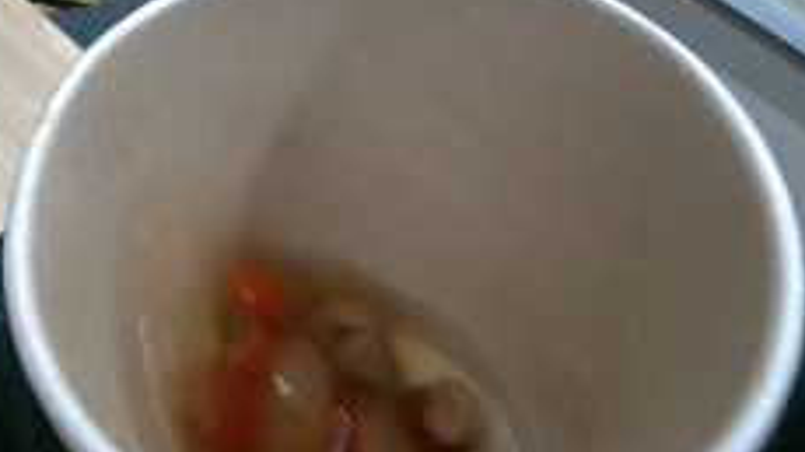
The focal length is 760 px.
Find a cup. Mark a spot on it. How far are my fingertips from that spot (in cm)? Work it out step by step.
Where the fingertips would meet: pixel (355, 219), depth ≈ 11.2 cm
Cup: pixel (397, 243), depth ≈ 13.6 cm
Forward = object depth − fingertip depth = 13.6 − 11.2 = 2.4 cm
Right of the fingertips ≈ 0.9 cm
Down from the fingertips ≈ 0.6 cm
Straight-line distance = √(forward² + right² + down²) = √(2.4² + 0.9² + 0.6²) = 2.6 cm
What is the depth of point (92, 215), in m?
0.087
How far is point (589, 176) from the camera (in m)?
0.097
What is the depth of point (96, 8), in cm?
169.9
